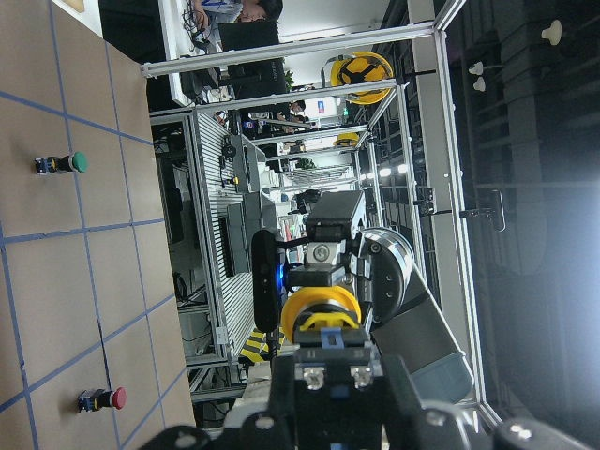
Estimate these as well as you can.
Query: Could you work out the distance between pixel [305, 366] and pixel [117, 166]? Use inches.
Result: 43.1 inches
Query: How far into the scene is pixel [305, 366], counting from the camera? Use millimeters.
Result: 138 millimeters
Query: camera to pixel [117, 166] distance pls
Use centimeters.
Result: 110.6 centimeters
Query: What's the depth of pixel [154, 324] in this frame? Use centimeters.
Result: 120.0 centimeters
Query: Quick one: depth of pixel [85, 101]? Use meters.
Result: 0.983 meters
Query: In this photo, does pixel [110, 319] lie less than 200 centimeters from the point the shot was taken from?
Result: yes
